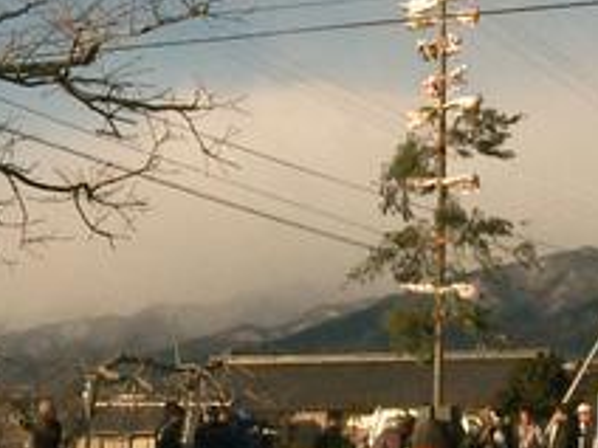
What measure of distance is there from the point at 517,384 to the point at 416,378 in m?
32.2

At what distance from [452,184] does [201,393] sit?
5742 millimetres

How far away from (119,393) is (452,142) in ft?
31.9

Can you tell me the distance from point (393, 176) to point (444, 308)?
2.57 meters

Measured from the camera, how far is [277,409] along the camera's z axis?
54.2m

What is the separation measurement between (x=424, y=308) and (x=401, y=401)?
31226 mm

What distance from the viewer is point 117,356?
16.2 metres

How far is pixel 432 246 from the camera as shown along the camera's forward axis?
96.6ft

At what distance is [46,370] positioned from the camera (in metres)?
18.2

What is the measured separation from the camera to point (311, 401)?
2475 inches

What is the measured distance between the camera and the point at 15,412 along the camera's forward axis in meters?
15.2

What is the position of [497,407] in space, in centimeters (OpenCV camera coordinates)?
(425, 393, 3486)

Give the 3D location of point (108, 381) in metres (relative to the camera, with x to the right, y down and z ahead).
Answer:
(-1.74, 1.45, 15.35)

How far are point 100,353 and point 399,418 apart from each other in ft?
21.1

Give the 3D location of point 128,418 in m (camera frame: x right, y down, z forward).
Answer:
(-3.99, 4.59, 39.38)

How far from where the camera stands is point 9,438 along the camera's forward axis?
90.3 ft

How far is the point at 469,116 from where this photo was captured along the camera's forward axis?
2905 cm

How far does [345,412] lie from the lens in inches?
2361
